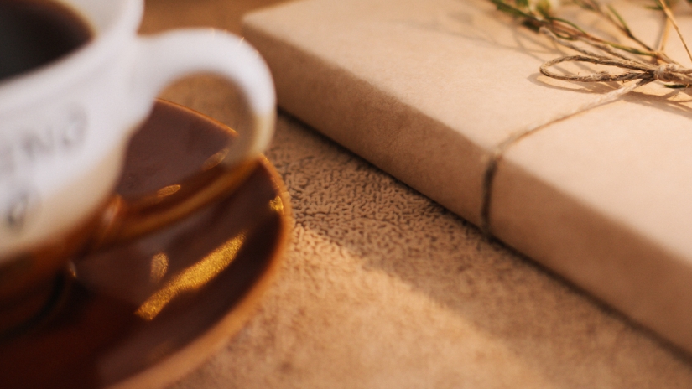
The estimated depth of the twine bow from the camera is 35.6 centimeters.
Measured from the camera, the closer of the dried flower sprig and the cup handle is the cup handle.
When the spot at pixel column 134, row 282 and the spot at pixel column 422, row 17 are compared by distance to the camera, the closer is the spot at pixel column 134, row 282.
The depth at the spot at pixel column 179, row 282 is 30.1 centimeters.
The image puts the spot at pixel column 495, row 203 at a depth of 33.6 centimeters.
The dried flower sprig at column 635, row 50 lies at a distance from the cup handle at column 239, row 156 of about 13.5 centimeters.
